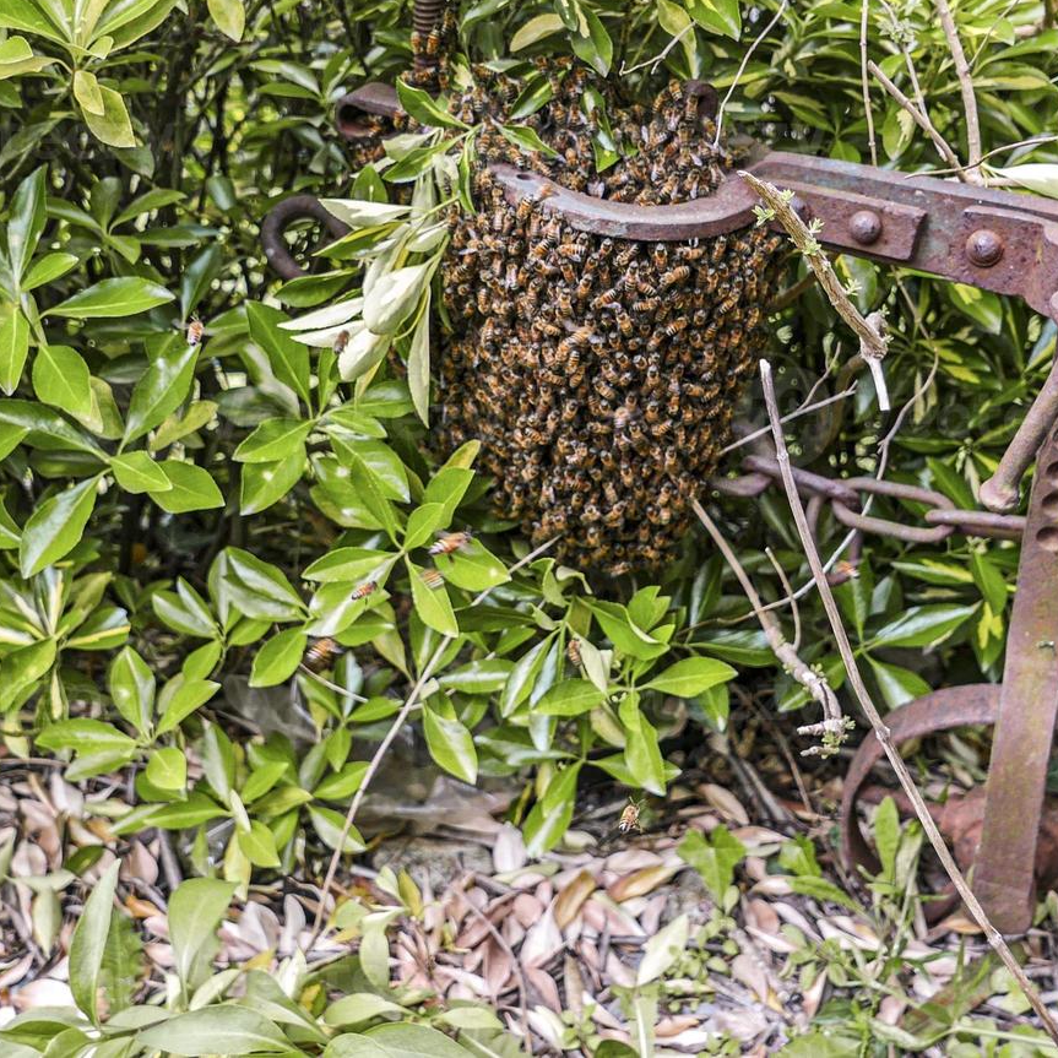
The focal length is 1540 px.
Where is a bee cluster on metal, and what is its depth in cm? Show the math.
Position in the image: (598, 320)
Opposite edges: (586, 70), (611, 574)
Apparent span = √((611 - 586)² + (574 - 70)²) = 505 px
Real span ≈ 33.2 cm
Depth = focal length · real span / apparent span = 1540 · 33.2 / 505 = 101.2 cm
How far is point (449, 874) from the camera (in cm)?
124.1
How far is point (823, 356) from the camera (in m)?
1.230
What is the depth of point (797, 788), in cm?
132.9
